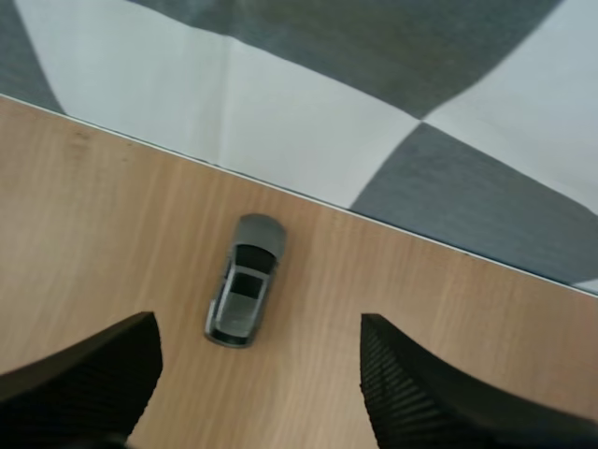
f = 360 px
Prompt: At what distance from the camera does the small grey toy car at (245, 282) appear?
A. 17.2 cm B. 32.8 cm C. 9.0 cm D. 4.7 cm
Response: A.

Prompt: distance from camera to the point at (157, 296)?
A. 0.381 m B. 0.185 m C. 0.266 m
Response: B.

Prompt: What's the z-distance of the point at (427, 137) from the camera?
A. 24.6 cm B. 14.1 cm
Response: B.

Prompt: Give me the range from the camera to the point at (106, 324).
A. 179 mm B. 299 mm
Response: A.

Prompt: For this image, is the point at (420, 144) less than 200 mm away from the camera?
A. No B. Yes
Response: B.

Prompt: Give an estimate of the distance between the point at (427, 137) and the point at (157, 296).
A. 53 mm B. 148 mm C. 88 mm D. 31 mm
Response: B.

